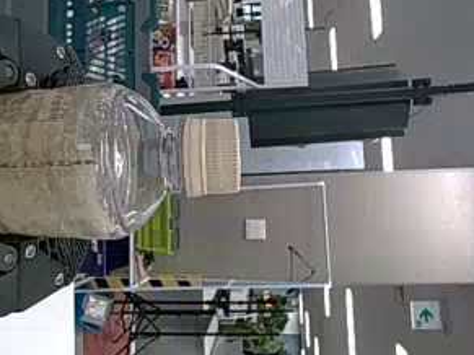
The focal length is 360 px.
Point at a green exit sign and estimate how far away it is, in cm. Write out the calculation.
Location: (427, 315)
Opposite edges: (411, 315), (440, 315)
Span in pixels = 440 - 411 = 29 px
Real span: about 24.1 cm
Distance from the camera = focal length * real span / span in pixels = 360 * 24.1 / 29 = 299.2 cm
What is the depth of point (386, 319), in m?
4.236
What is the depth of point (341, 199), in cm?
222.7
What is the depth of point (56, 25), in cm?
31.1
